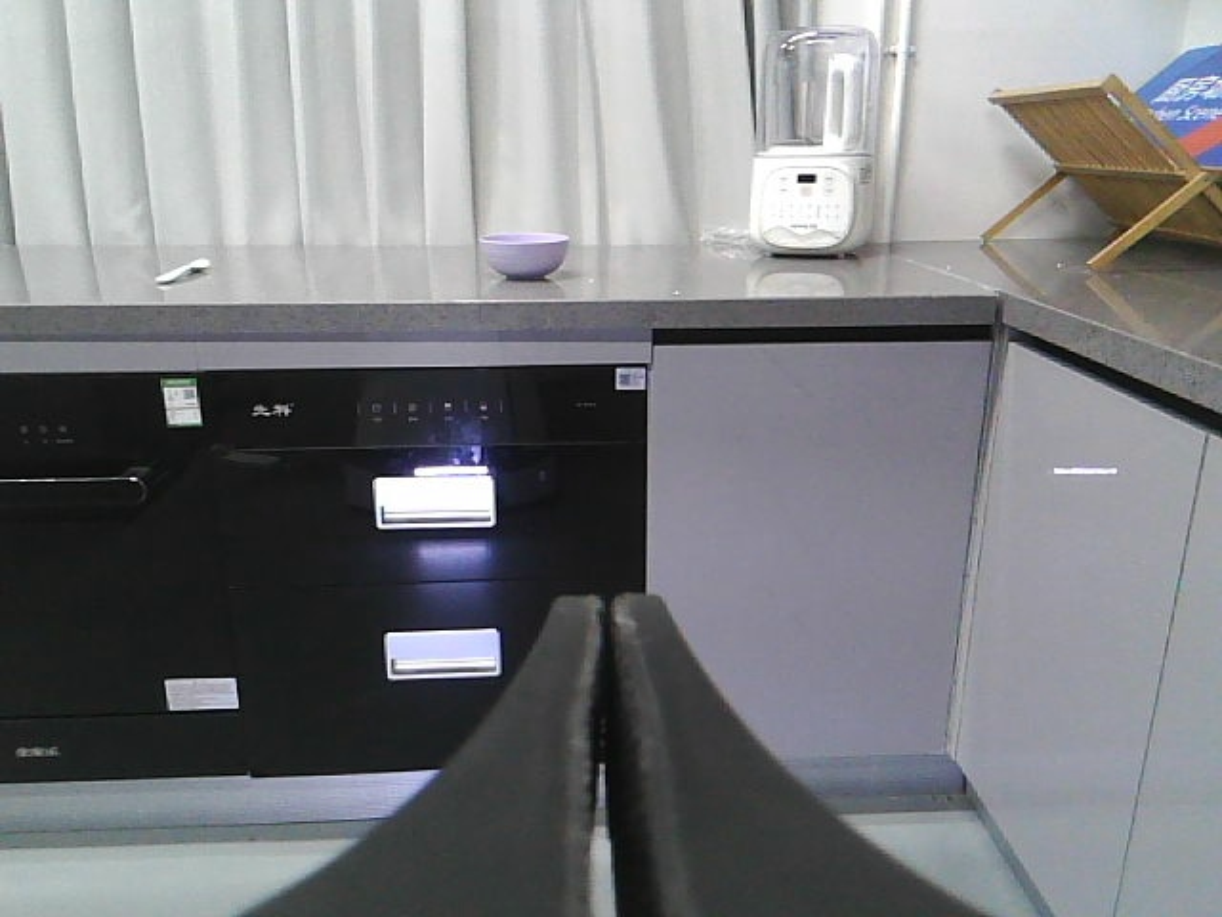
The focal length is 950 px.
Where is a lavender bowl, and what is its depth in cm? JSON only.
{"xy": [526, 251], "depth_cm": 134.7}
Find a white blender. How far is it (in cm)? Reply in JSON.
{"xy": [818, 142], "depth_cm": 163.0}
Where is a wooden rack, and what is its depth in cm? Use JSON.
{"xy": [1106, 161], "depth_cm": 157.2}
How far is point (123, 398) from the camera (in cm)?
125.0
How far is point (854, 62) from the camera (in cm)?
153.5
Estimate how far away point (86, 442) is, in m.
1.264
